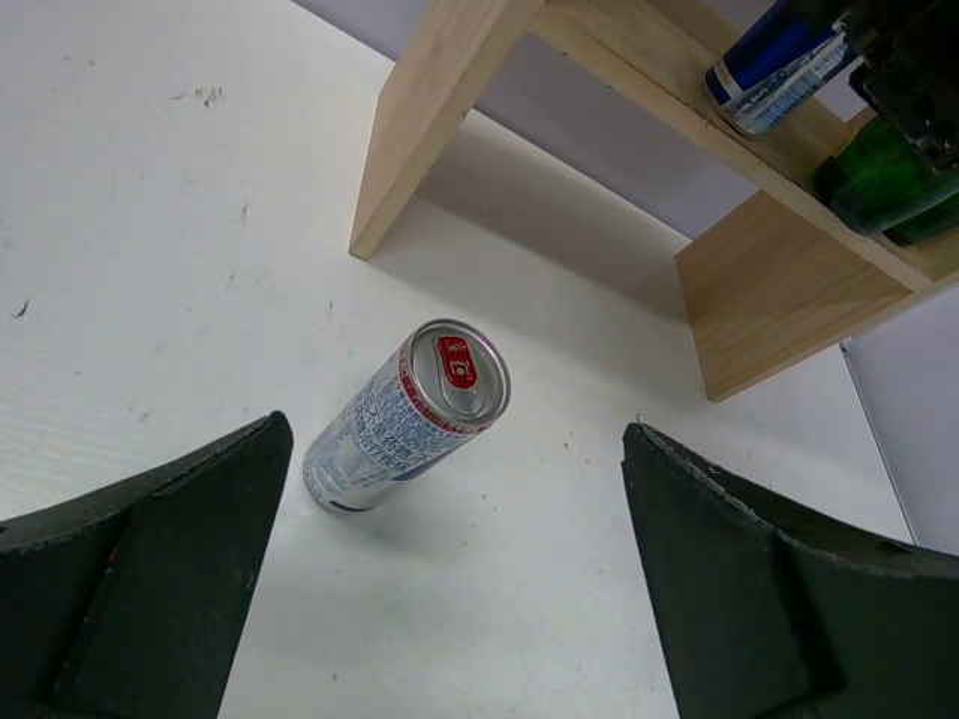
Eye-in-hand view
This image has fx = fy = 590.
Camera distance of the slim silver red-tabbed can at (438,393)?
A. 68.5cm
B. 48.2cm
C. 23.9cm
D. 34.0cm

C

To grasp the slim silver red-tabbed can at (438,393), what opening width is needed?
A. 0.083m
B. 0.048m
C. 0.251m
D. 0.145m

B

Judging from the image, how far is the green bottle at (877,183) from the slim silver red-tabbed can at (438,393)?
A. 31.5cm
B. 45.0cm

A

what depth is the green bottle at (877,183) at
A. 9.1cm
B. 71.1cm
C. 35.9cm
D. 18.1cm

C

